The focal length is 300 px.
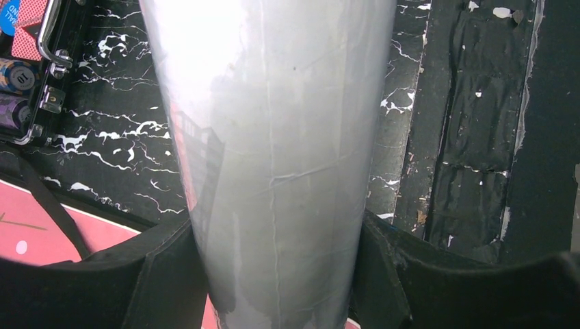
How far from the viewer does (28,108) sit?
0.343 m

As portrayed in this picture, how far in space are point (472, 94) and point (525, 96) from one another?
4.6 centimetres

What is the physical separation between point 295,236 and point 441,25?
1.096 feet

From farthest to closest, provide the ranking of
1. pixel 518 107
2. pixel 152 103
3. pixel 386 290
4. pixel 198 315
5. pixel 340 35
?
pixel 152 103, pixel 518 107, pixel 198 315, pixel 386 290, pixel 340 35

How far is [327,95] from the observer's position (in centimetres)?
6.5

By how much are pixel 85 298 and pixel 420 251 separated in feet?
0.252

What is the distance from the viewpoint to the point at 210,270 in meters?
0.096

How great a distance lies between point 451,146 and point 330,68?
286 millimetres

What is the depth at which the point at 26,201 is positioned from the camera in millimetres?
351

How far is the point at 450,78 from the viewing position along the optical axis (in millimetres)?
308

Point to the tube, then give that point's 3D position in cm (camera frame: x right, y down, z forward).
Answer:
(273,137), at (-0.2, -0.7, 6.6)

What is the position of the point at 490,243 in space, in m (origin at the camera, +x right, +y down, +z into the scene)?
(0.196, 0.072, 0.279)

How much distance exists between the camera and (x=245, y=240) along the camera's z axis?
0.080 meters

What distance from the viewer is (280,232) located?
0.078 metres

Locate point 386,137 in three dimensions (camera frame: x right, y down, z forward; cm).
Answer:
(10.5, -3.1, 30.5)

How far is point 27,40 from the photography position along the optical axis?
1.221ft

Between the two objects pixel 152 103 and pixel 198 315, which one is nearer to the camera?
pixel 198 315

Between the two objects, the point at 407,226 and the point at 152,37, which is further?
the point at 407,226
